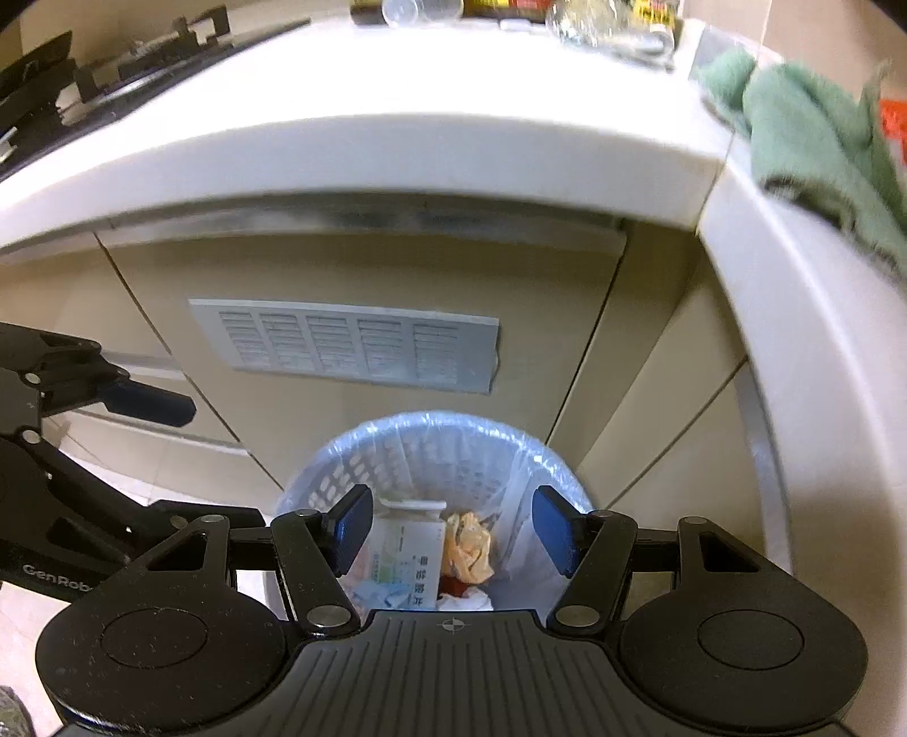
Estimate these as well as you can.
Operator: How far is the carton at (406, 553) from where the picture was taken? A rough figure will do.
Robot: 382mm
Operator: Is the wrapper at (471, 545)'s width bigger than 30mm? (Y/N)
Robot: Y
Operator: When you look at this photo, can you tell me which of the two, the bin at (397, 454) or the wrapper at (471, 545), is positioned farther away from the camera that took it?
Robot: The wrapper
